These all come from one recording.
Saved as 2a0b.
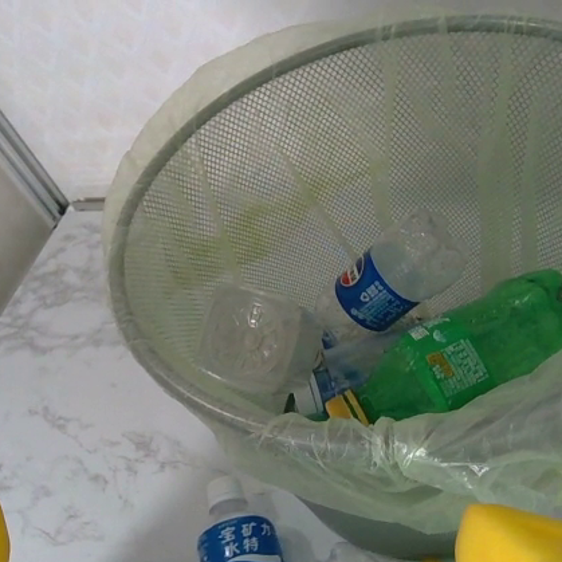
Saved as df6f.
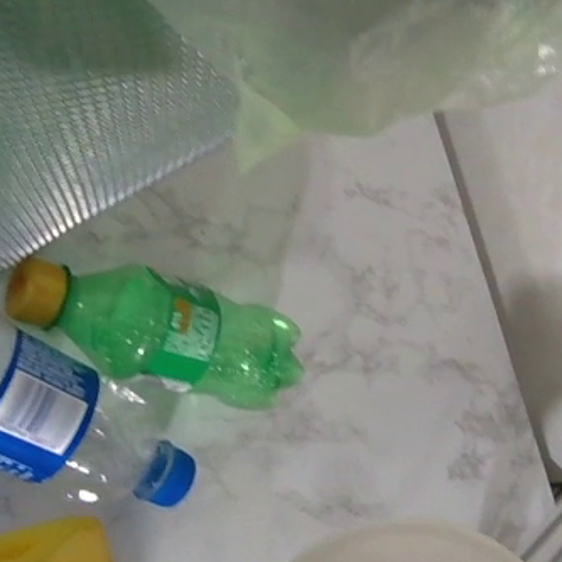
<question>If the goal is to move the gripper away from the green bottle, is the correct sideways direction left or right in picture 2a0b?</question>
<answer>left</answer>
